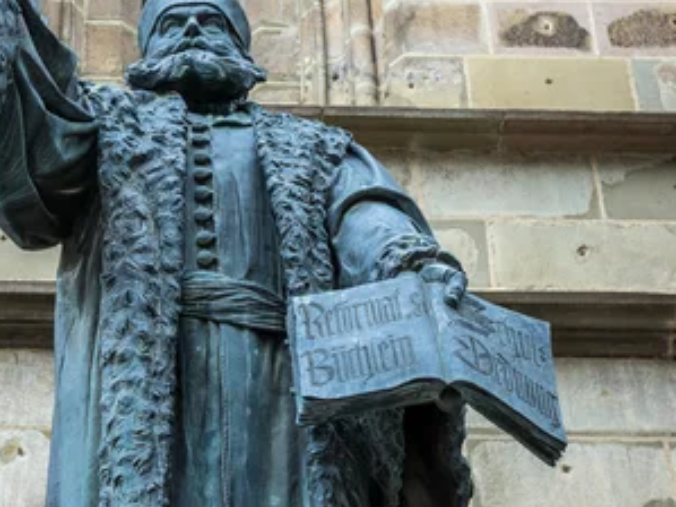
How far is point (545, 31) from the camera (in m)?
7.465
